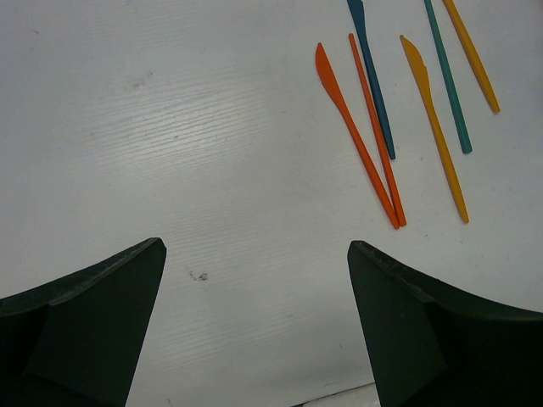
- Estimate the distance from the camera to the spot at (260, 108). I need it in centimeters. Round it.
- roughly 30 cm
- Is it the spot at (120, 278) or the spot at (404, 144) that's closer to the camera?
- the spot at (120, 278)
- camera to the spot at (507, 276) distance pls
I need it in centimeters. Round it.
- roughly 31 cm
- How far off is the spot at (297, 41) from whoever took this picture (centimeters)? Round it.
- roughly 31 cm
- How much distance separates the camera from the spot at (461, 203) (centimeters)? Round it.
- roughly 31 cm
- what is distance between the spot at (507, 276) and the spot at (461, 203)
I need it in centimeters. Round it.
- roughly 8 cm
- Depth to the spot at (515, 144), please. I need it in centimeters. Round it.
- roughly 31 cm
